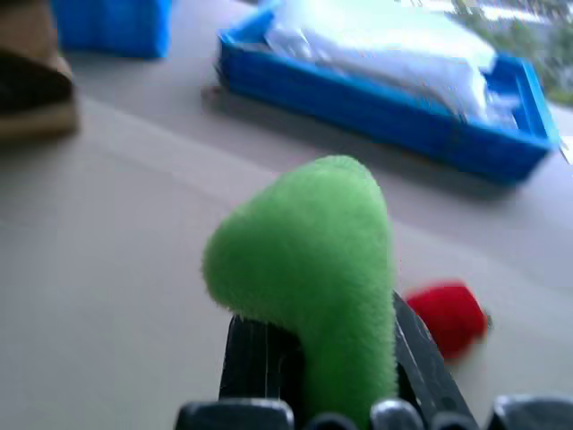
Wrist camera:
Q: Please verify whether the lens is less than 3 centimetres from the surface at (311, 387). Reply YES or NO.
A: NO
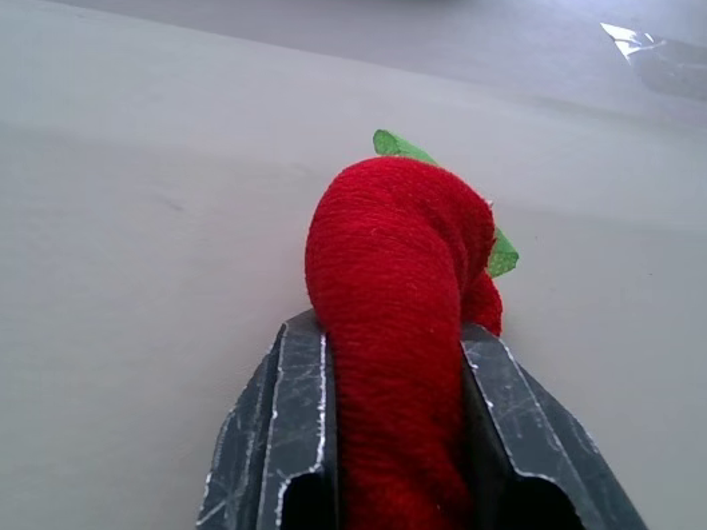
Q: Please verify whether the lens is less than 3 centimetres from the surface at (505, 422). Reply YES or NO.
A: NO
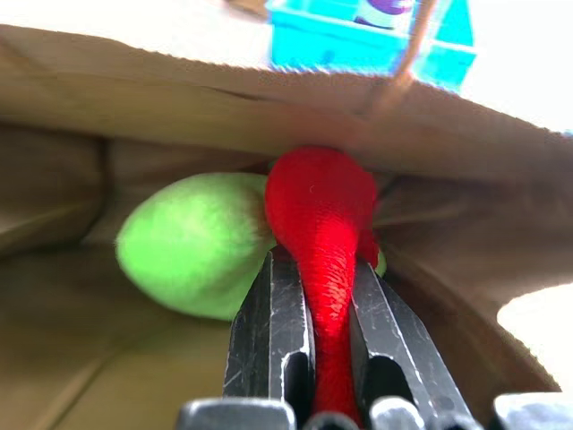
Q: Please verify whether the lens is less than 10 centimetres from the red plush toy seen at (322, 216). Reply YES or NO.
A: YES
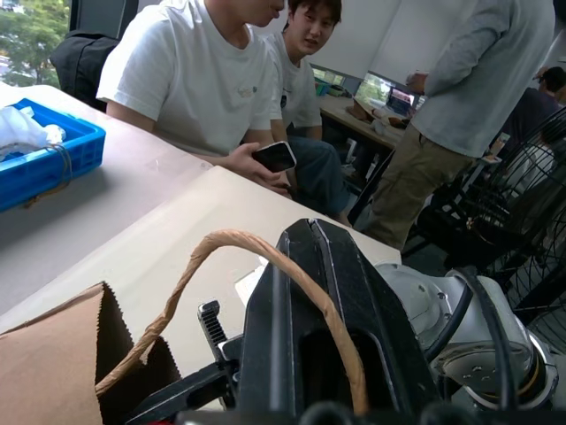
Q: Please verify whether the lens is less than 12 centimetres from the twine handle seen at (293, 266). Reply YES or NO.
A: YES
